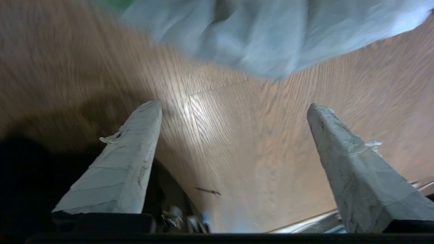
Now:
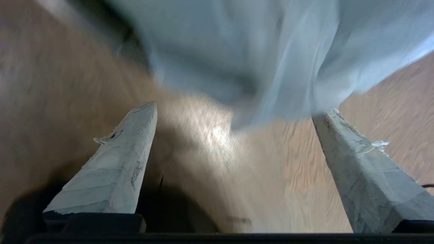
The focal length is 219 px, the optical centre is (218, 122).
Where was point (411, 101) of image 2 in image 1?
[380, 90]
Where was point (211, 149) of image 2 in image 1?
[187, 118]
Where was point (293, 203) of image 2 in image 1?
[262, 178]
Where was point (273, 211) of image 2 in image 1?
[242, 185]
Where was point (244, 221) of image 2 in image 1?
[213, 192]
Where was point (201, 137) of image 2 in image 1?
[178, 104]
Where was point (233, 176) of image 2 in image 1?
[206, 147]
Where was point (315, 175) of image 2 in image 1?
[285, 152]
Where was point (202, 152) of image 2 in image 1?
[178, 120]
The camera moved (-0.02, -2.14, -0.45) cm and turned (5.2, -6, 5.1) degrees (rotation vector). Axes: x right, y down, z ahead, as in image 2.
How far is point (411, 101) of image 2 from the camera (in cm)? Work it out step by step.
Same point in image 1: (380, 90)
Lens distortion: small
Corrected for the turn = (380, 90) rotated by (-5.2, 6, -5.1) degrees = (413, 92)
Parallax in y = 92 − 101 = -9 px, too small to triangulate
Depth by eye ≈ 51.8 cm
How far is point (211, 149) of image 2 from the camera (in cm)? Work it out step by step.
Same point in image 1: (187, 118)
Lens distortion: small
Corrected for the turn = (187, 118) rotated by (-5.2, 6, -5.1) degrees = (211, 140)
Parallax in y = 140 − 149 = -9 px, too small to triangulate
Depth by eye ≈ 48.0 cm
